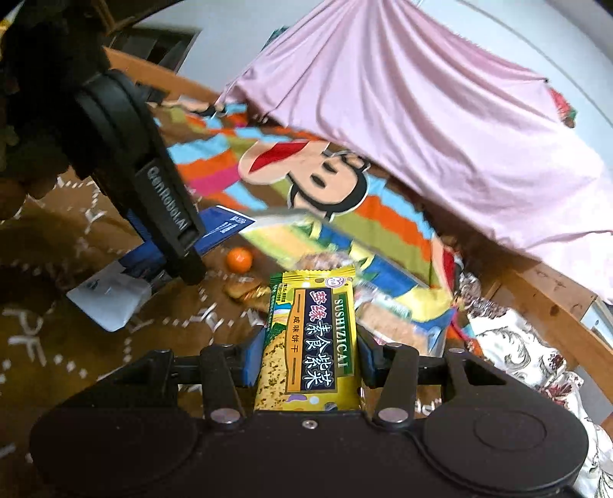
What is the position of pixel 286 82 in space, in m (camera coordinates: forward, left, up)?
(0.899, 0.088, 0.669)

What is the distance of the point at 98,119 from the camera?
0.06 meters

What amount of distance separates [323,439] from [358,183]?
2.373 ft

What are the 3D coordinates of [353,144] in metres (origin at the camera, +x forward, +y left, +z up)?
(0.805, -0.130, 0.361)

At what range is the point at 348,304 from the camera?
0.15 metres

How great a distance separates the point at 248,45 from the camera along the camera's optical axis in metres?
1.08

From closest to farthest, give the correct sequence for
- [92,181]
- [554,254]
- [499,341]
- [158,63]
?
[92,181] → [499,341] → [554,254] → [158,63]

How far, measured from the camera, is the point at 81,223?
0.20m

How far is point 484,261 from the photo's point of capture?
0.85m

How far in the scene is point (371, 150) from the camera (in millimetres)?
800

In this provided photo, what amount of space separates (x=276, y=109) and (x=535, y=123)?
0.88 metres

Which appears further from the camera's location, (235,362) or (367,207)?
(367,207)

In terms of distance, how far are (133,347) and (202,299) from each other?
0.09 metres

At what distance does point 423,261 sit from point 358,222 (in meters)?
0.17

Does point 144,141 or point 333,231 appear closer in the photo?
point 144,141

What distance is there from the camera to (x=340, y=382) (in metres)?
0.11

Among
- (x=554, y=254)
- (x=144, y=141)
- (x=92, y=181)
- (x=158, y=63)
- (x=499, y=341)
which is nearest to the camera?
(x=144, y=141)

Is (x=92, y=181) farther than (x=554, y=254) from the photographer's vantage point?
No

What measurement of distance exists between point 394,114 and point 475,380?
3.055 ft

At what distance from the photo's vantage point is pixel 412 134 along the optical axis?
776 millimetres

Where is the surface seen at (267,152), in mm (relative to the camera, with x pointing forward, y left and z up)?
(635, 101, 264)

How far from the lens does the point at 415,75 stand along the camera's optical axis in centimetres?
77.3

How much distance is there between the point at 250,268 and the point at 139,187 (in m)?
0.28
